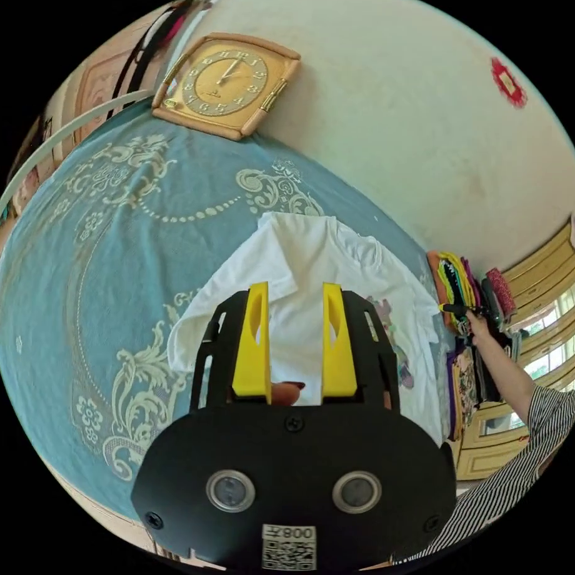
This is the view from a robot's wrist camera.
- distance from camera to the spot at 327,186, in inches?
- Around 23.6in.
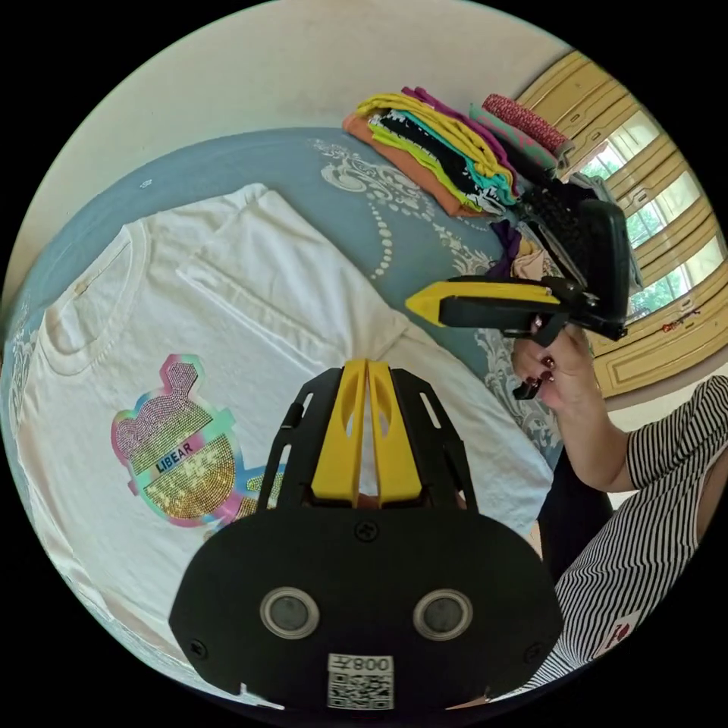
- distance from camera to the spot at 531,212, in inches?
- Around 20.4in.
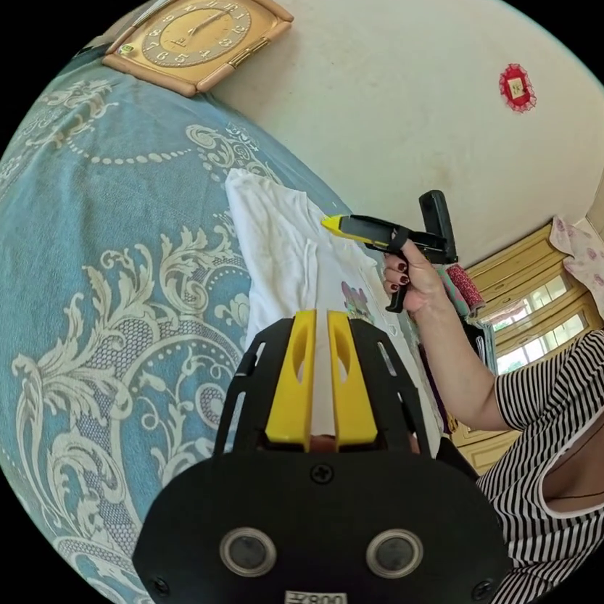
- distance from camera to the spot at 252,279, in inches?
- Around 11.2in.
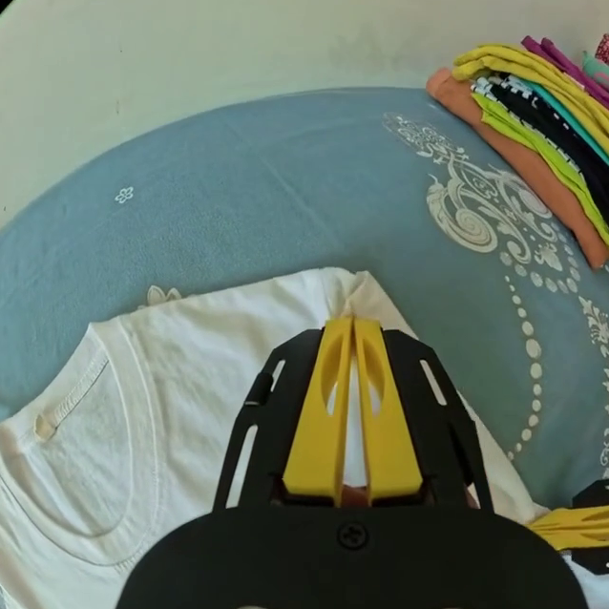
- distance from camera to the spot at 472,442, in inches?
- Around 2.4in.
